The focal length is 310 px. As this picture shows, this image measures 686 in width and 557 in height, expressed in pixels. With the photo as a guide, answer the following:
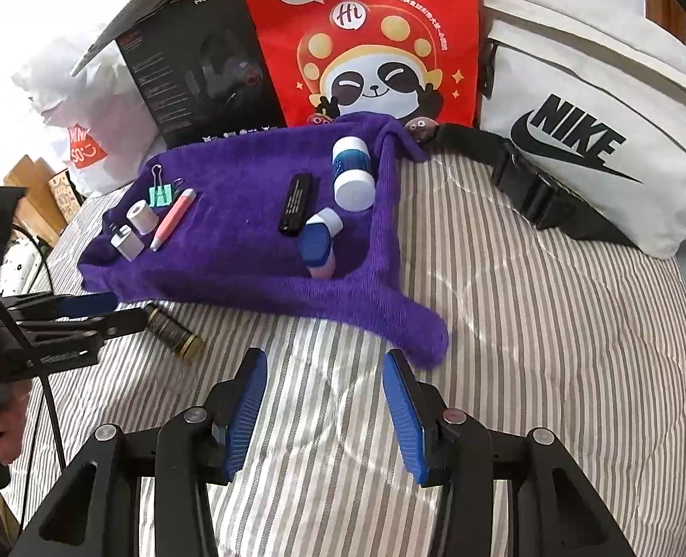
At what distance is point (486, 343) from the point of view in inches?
7.40

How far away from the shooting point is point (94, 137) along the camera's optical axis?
0.298 m

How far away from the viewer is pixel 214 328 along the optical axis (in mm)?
228

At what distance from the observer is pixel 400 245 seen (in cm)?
24.6

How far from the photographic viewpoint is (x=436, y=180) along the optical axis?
11.24 inches

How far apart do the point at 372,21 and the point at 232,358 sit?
0.327 m

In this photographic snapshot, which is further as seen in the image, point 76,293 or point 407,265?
point 76,293

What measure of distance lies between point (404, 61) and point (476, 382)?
294mm

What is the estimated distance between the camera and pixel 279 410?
7.26 inches

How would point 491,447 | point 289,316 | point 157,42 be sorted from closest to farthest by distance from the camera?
point 491,447 → point 289,316 → point 157,42

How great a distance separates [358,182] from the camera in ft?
0.794

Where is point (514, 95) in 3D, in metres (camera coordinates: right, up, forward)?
(0.172, 0.179, 0.232)

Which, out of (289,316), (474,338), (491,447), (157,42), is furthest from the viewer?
(157,42)

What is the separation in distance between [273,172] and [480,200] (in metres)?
0.219

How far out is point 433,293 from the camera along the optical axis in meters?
0.217

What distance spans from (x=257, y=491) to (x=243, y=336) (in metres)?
0.114

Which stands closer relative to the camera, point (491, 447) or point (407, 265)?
point (491, 447)

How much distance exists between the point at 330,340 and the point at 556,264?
0.193 metres

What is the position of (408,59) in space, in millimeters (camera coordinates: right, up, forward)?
(69, 219, 249)

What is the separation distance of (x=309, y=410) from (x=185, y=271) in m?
0.138

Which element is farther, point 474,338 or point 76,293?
point 76,293

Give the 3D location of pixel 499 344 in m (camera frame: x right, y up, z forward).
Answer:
(0.105, -0.044, 0.186)

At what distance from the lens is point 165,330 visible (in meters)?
0.221
